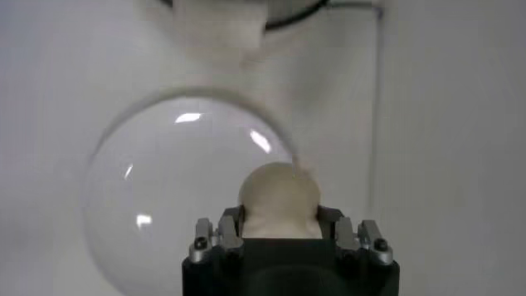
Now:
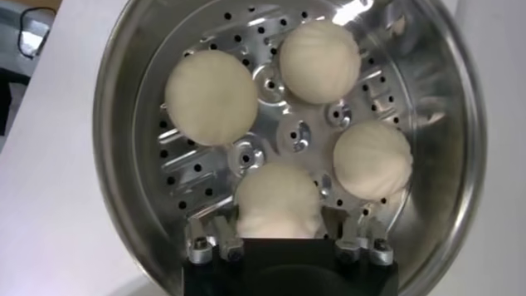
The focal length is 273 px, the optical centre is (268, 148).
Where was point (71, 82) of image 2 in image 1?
out of view
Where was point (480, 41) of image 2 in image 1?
out of view
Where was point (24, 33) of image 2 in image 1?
out of view
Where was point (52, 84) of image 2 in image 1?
out of view
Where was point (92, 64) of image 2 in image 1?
out of view
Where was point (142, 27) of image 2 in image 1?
out of view
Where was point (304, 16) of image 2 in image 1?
out of view
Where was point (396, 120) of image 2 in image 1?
out of view
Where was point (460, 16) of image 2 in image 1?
out of view
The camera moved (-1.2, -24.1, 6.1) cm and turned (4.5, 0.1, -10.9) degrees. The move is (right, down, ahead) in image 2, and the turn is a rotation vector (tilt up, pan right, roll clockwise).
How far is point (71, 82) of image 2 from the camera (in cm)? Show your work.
In image 1: out of view, so can't triangulate
Depth ≈ 34.6 cm
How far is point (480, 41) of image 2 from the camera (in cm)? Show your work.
In image 1: out of view, so can't triangulate
Depth ≈ 45.4 cm
